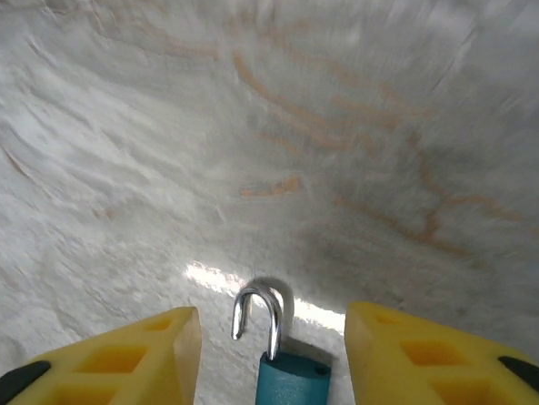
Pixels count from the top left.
Q1. pointing at the padlock at pixel (290, 379): required horizontal and vertical move
(a) 0.2 inches to the right, 1.4 inches down
(b) 0.2 inches to the right, 1.4 inches up
A1. (a)

Q2. would 2 inches of forward travel leave the gripper short of the shackle at pixel (260, 309)
(a) No
(b) Yes
A2. (a)

Q3. What forward advance puts the fingertips level with the padlock at pixel (290, 379)? (in inches)
A3. 0.3 inches

